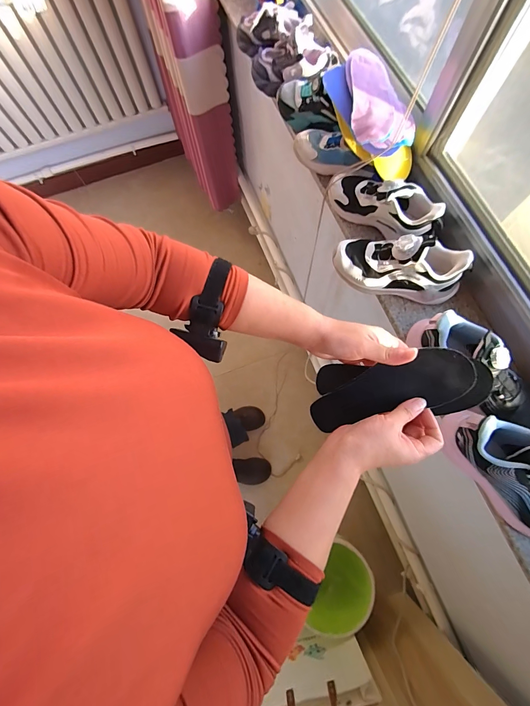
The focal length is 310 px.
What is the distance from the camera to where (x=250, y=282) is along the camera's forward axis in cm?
36.3

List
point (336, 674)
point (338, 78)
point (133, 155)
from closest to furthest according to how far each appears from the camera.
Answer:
1. point (338, 78)
2. point (336, 674)
3. point (133, 155)

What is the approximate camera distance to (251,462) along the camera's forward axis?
4.190ft

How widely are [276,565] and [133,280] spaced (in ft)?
1.00

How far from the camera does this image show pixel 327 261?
2.729 feet

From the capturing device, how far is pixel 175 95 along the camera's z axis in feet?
3.58

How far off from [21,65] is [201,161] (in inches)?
26.96

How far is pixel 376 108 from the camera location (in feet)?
1.61

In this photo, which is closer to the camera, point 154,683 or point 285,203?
point 154,683

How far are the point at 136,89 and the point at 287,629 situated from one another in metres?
1.80

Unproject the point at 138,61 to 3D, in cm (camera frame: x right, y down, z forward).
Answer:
(-50.5, -116.2, 125.1)

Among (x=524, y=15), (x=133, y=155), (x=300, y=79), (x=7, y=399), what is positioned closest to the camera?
(x=7, y=399)

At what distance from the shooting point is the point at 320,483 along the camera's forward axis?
1.116 ft

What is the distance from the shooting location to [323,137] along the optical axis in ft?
1.96

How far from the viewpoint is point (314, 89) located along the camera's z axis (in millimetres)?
577

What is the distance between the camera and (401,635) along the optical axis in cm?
90.5

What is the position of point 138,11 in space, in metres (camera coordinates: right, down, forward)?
(-0.438, -1.180, 1.086)

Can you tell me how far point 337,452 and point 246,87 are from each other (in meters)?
1.19

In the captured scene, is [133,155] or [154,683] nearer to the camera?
[154,683]

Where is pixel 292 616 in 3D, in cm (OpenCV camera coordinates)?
(2.5, 24.3, 29.0)

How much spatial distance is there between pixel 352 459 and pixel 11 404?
299mm

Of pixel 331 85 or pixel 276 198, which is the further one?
pixel 276 198

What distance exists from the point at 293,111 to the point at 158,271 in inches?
20.53
